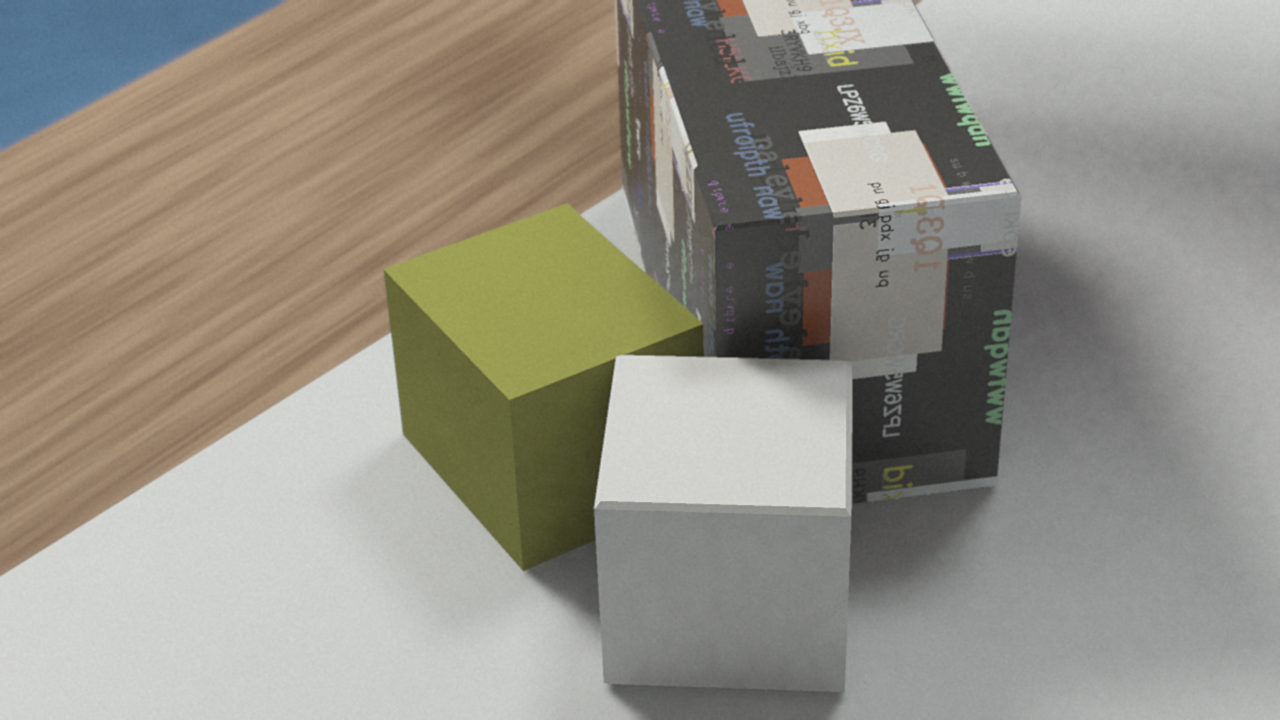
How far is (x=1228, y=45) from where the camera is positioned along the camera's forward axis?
0.66 meters

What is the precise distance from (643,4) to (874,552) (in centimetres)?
13.8

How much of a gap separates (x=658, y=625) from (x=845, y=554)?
0.04m

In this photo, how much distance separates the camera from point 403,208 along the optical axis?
0.60m

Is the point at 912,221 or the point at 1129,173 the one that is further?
the point at 1129,173

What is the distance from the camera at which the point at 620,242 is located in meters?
0.58

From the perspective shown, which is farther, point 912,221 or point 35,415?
point 35,415

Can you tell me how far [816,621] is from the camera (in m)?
0.44

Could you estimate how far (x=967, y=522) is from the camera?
0.49 metres

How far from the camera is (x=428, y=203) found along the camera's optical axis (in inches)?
23.81

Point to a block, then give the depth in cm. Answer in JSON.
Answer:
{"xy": [524, 369], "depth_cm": 46.3}

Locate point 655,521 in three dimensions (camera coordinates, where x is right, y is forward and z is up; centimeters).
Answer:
(0.3, 42.7, -3.0)

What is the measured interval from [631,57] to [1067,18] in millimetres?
181

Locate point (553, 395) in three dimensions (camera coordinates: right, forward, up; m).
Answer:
(-0.018, 0.461, -0.007)

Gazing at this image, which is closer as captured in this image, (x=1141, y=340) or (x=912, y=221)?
(x=912, y=221)

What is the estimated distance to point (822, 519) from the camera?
423 millimetres

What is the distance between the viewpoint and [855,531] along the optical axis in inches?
19.29

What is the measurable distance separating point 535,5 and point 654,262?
0.17 m
